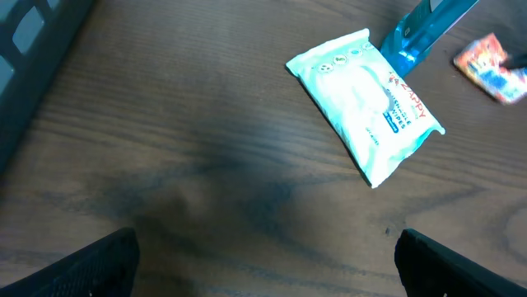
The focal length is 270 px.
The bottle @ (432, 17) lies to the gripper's right.
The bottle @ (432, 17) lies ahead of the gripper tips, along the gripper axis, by 17 centimeters.
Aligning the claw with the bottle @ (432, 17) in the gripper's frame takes 14 centimeters right and 7 centimeters up.
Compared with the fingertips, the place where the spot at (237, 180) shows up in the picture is higher.
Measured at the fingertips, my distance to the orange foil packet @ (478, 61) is 33 centimeters.
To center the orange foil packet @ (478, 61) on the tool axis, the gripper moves 23 centimeters right and 3 centimeters up.
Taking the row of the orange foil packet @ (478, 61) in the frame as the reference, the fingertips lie below it.
